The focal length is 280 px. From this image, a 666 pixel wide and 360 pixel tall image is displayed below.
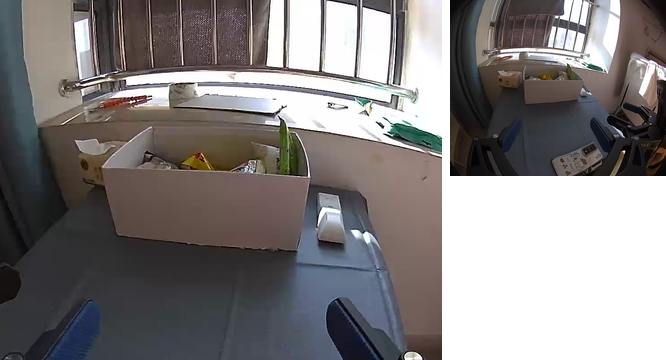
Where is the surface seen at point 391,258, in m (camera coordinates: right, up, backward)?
(0.460, -0.192, -0.612)

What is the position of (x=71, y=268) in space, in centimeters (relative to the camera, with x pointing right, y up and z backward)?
(-21.9, -12.3, -34.3)

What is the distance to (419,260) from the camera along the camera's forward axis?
59.2cm

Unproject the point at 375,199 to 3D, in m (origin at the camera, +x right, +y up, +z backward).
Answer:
(0.356, -0.034, -0.563)

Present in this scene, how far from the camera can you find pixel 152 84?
115.4cm

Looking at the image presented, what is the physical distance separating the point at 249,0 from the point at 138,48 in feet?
1.525

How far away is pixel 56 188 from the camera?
29.58 inches

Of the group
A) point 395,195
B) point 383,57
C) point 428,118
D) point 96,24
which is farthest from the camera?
point 96,24

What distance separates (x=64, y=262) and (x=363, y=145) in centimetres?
59.7

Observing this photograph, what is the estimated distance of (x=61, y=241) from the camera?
0.400 meters

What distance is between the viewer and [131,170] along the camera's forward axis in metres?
0.358

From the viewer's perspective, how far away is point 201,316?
284 millimetres

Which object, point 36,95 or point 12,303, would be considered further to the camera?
point 36,95

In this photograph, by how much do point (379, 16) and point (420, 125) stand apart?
1.569 feet

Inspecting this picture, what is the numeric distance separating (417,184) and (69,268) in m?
0.713

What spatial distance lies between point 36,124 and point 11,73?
0.590 ft

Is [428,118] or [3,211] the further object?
[428,118]

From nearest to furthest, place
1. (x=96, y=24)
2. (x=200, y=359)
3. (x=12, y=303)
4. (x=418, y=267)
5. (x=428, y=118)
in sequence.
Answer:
(x=200, y=359) → (x=12, y=303) → (x=418, y=267) → (x=428, y=118) → (x=96, y=24)

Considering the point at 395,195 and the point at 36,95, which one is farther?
the point at 36,95

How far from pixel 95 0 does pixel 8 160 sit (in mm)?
792

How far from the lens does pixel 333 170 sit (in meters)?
0.562

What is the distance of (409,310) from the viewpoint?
67.2 cm

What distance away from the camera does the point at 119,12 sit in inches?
36.04
